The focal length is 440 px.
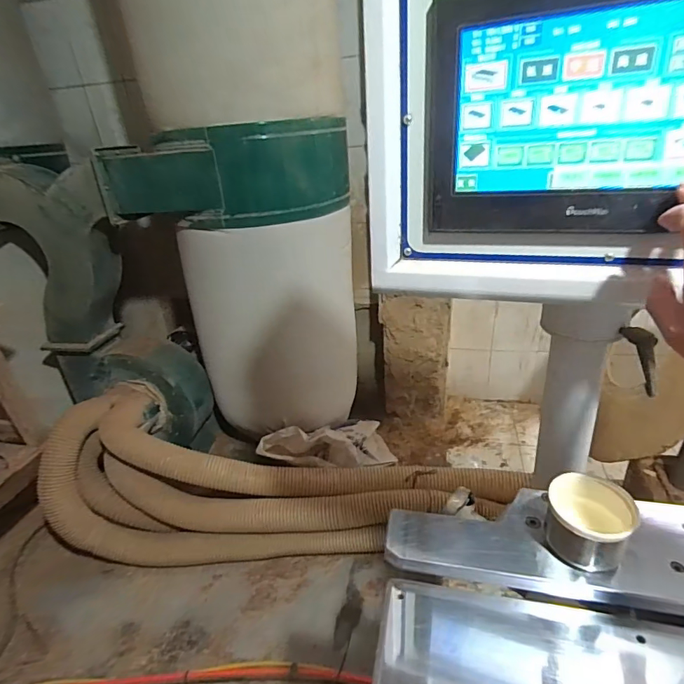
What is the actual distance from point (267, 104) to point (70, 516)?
1.386 meters

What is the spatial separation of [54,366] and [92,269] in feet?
1.754

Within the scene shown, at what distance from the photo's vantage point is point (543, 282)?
1.342 ft

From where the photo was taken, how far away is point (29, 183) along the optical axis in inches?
52.99

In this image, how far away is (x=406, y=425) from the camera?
1.975 meters

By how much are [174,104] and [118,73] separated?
1061mm

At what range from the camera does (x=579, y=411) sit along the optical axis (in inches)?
20.53

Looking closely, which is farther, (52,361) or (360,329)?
(360,329)

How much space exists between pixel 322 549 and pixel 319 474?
0.245 meters

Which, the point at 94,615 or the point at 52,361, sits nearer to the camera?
the point at 94,615

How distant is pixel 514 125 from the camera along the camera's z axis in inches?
14.68

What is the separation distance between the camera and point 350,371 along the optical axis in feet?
5.868

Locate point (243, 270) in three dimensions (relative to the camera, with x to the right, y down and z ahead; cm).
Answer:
(-31.0, -22.4, 138.6)

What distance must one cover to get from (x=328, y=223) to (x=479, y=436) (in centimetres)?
115.8

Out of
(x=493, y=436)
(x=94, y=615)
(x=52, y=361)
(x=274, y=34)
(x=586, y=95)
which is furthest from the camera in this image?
(x=493, y=436)

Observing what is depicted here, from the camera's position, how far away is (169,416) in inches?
65.71

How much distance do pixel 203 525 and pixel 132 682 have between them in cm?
43.1

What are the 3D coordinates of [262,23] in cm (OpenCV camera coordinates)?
(-21.1, -84.7, 117.0)

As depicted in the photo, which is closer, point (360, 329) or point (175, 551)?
point (175, 551)

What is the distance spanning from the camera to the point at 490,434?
2063 millimetres

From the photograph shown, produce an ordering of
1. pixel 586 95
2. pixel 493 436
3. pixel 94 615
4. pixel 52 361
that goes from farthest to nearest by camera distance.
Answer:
1. pixel 493 436
2. pixel 52 361
3. pixel 94 615
4. pixel 586 95

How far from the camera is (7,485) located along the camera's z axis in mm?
1246

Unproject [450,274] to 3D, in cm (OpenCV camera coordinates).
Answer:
(10.9, -6.8, 44.2)
